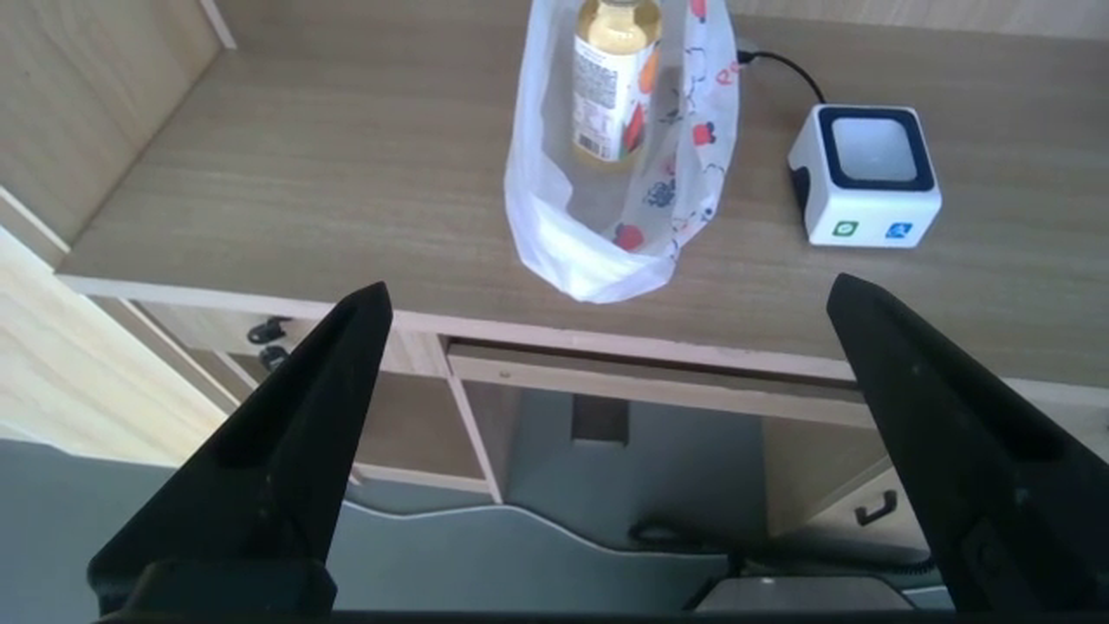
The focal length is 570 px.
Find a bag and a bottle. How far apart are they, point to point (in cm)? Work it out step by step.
Bag: at (598, 243), depth ≈ 38.9 cm
Bottle: at (617, 33), depth ≈ 43.9 cm
Gap across the image ≈ 17.1 cm
Depth gap = 43.9 − 38.9 = 5.0 cm
Straight-line distance = √(gap across the image² + depth gap²) = √(17.1² + 5.0²) = 17.8 cm
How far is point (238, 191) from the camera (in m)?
0.532
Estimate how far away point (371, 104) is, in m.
0.604
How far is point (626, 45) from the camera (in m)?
0.444
